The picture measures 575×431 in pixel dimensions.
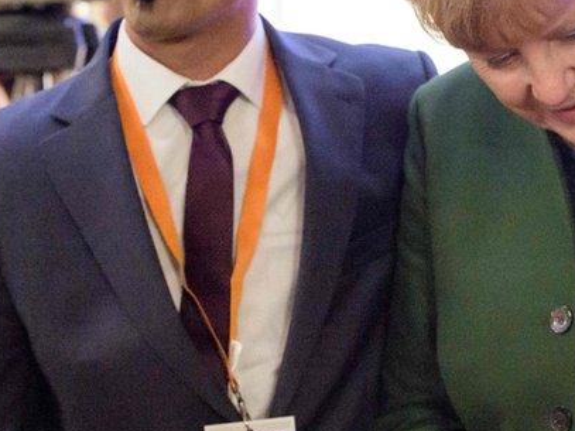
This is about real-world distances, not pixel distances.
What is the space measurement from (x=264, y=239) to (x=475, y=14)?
18.0 inches

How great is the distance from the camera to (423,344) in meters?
1.68

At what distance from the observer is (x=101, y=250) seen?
5.63 ft

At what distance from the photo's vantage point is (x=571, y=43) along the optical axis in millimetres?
1429

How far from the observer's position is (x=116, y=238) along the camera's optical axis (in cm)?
172

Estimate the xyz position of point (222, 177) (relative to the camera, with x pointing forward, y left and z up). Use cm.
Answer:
(178, 7, 4)

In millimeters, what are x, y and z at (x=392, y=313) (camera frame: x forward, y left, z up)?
(1734, -112, -104)

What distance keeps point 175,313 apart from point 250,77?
0.30 metres

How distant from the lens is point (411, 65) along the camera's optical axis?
195 centimetres

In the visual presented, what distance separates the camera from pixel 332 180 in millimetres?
1754

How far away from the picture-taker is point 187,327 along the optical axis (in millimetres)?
1725

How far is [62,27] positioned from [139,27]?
0.90 metres

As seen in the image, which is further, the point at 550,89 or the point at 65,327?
the point at 65,327

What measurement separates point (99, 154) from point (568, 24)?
573 mm

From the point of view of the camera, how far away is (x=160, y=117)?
1.82 meters

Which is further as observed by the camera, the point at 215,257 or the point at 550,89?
the point at 215,257

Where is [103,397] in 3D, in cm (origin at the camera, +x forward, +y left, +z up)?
(170, 19, -19)

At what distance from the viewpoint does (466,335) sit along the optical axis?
1588 millimetres

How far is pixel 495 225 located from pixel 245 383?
13.1 inches

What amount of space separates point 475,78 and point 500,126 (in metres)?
0.08

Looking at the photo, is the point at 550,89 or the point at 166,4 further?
the point at 166,4
